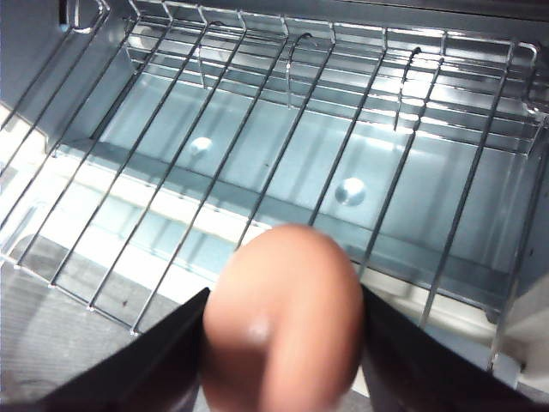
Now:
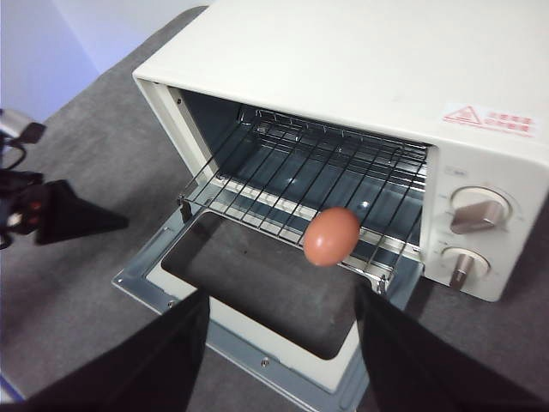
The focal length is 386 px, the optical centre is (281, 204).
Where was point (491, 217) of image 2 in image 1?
out of view
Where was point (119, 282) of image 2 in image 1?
out of view
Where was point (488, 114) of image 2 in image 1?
out of view
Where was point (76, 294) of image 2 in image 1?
out of view
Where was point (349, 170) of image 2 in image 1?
[314, 111]
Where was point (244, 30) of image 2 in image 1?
out of view
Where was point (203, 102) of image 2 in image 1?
out of view
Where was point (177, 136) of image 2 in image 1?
out of view
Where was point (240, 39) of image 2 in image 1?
out of view
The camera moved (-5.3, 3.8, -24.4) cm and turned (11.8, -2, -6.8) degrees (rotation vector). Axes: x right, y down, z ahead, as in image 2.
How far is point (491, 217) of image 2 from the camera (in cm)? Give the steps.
In image 1: out of view, so can't triangulate
Estimated depth: about 24.2 cm
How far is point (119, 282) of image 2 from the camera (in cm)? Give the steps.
In image 1: out of view, so can't triangulate
Estimated depth: about 47.0 cm
